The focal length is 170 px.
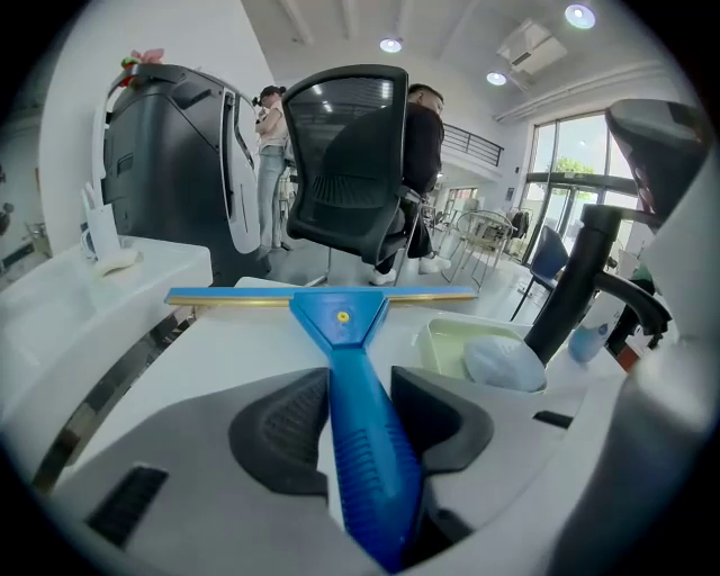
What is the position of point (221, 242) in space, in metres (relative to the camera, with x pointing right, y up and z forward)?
(-0.615, 0.199, 0.624)

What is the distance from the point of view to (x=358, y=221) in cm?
61.1

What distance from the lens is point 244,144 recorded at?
22.84 inches

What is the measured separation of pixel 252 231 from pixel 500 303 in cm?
224.6

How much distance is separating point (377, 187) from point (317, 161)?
0.889 ft

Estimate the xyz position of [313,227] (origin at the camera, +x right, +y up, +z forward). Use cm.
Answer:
(-19.4, 25.0, 68.3)

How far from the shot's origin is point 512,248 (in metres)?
4.280

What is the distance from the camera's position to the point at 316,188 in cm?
66.2

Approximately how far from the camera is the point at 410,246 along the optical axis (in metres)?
1.069

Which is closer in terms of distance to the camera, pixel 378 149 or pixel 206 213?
pixel 378 149

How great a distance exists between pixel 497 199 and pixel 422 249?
617.9 centimetres

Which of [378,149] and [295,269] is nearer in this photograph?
[378,149]

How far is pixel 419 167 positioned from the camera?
492mm

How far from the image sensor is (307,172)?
636 mm

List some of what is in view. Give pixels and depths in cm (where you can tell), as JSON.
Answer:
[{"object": "black tap", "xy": [579, 281]}, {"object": "blade", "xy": [242, 297]}, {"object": "office chair", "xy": [349, 169], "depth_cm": 53.3}]

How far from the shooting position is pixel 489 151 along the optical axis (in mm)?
4027

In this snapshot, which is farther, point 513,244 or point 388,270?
point 513,244

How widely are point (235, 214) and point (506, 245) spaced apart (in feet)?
21.804
